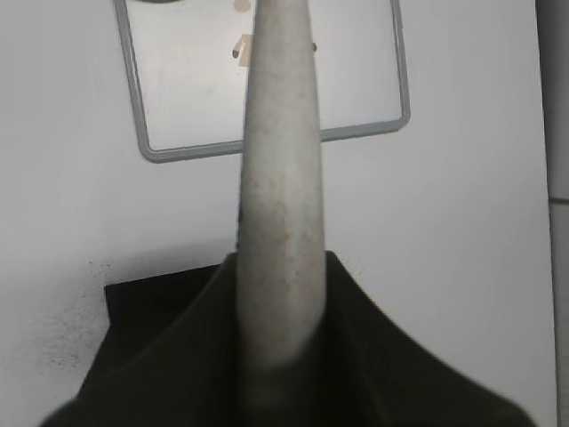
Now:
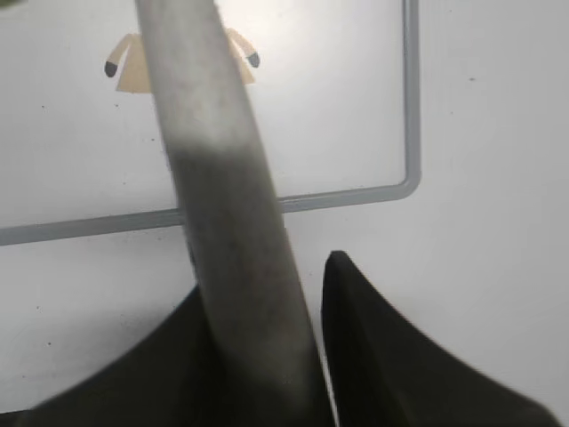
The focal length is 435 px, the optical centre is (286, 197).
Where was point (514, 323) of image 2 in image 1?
[469, 209]
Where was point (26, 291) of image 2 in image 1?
[179, 190]
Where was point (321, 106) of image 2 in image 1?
[351, 73]
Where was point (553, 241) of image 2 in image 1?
[487, 156]
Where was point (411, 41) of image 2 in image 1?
[399, 36]
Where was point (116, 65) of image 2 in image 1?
[238, 51]
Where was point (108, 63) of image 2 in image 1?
[234, 50]
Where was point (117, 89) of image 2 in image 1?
[239, 64]
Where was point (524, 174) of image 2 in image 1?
[467, 114]
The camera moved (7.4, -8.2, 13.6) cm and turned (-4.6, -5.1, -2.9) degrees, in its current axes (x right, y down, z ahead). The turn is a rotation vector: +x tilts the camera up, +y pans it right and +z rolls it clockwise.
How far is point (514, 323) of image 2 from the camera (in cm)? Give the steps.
In image 1: (469, 209)
Lens distortion: small
Without the rotation = (469, 209) rotated by (4.6, 5.1, 2.9) degrees = (517, 184)
Disparity in y = 184 - 323 = -139 px
Pixels from centre = 184 - 197 = -13 px
Depth = (focal length * move down - pixels from centre * move ahead) / disparity = (435 * (-8.2) - (-13) * 13.6) / (-139) = (-3567 - (-176.8)) / (-139) = -3390.2 / (-139) = 24.4 cm
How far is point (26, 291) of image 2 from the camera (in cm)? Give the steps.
In image 1: (179, 190)
Lens distortion: small
Without the rotation = (179, 190) rotated by (4.6, 5.1, 2.9) degrees = (220, 151)
Disparity in x = 220 - 26 = 194 px
Pixels from centre = 220 - 286 = -66 px
Depth = (focal length * move right - pixels from centre * move ahead) / disparity = (435 * 7.4 - (-66) * 13.6) / 194 = (3219 - (-897.6)) / 194 = 4116.6 / 194 = 21.2 cm
